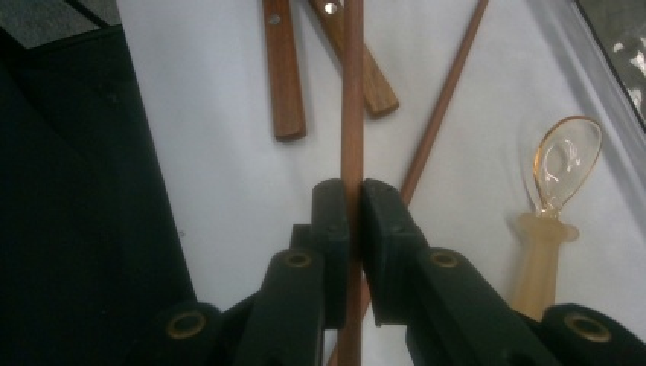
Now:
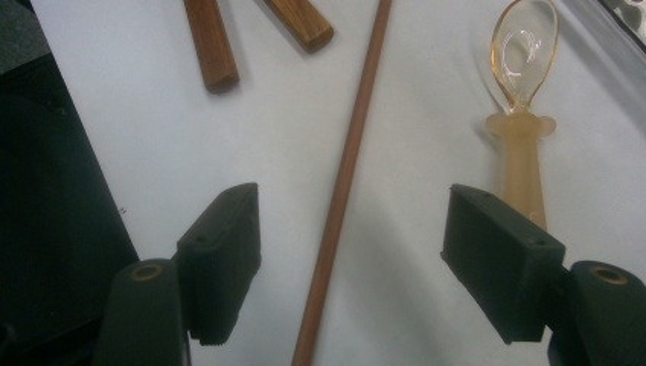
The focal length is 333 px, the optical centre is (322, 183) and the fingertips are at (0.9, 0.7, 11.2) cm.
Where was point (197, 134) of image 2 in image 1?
[258, 176]
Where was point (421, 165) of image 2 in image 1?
[453, 242]
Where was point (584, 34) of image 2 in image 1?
[621, 151]
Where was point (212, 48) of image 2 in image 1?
[287, 103]
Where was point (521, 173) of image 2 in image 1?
[540, 272]
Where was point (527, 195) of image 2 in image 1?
[542, 293]
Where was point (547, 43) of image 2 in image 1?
[587, 159]
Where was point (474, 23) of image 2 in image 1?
[526, 121]
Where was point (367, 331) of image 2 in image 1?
out of view
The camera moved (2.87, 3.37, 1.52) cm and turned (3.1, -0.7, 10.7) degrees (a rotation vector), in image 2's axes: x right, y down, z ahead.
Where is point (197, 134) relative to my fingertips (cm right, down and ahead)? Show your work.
Same point in image 1: (258, 176)
Lens distortion: small
With the camera's turn undone = (258, 176) rotated by (-3.1, 0.7, -10.7) degrees = (264, 206)
Parallax in y = 206 − 134 = 72 px
Pixels from centre = 206 − 183 = 23 px
Depth = (focal length × move down − pixels from centre × move ahead) / parallax = (333 × 3.37 − 23 × 1.52) / 72 = (1122.21 − 34.96) / 72 = 1087.25 / 72 = 15.1 cm
Right of the camera = (x − centre x) × depth / focal length = (197 − 322) × 15.1 / 333 = -5.7 cm
Down from the camera = (y − centre y) × depth / focal length = (134 − 183) × 15.1 / 333 = -2.2 cm
Offset = (right, down, depth) − fingertips = (-5.7, -2.2, 15.1) − (0.9, 0.7, 11.2) = (-6.6, -2.9, 3.9) cm
Is that point where the fingertips would close? no
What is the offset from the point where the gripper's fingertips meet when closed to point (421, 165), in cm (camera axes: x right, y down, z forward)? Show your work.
Same point in image 1: (453, 242)
Lens distortion: small
With the camera's turn undone = (453, 242) rotated by (-3.1, 0.7, -10.7) degrees = (469, 235)
Parallax in y = 235 − 165 = 70 px
Pixels from centre = 235 − 183 = 52 px
Depth = (focal length × move down − pixels from centre × move ahead) / parallax = (333 × 3.37 − 52 × 1.52) / 70 = (1122.21 − 79.04) / 70 = 1043.17 / 70 = 14.9 cm
Right of the camera = (x − centre x) × depth / focal length = (421 − 322) × 14.9 / 333 = 4.4 cm
Down from the camera = (y − centre y) × depth / focal length = (165 − 183) × 14.9 / 333 = -0.8 cm
Offset = (right, down, depth) − fingertips = (4.4, -0.8, 14.9) − (0.9, 0.7, 11.2) = (3.5, -1.5, 3.7) cm
Is that point where the fingertips would close? no
